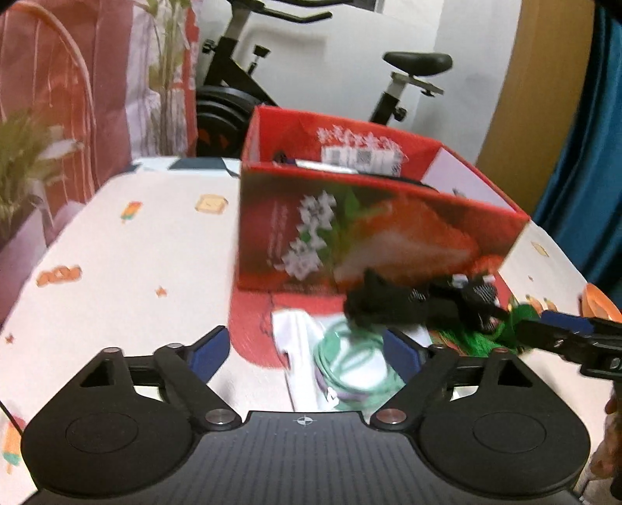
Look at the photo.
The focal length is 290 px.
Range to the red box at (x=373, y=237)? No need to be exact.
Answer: 9 inches
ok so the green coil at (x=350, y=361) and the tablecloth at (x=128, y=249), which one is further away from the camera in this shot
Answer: The tablecloth
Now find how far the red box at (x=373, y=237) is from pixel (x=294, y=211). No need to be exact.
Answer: 3 inches
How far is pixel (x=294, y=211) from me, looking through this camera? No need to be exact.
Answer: 9 inches
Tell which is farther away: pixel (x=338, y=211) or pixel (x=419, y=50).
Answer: Pixel (x=419, y=50)
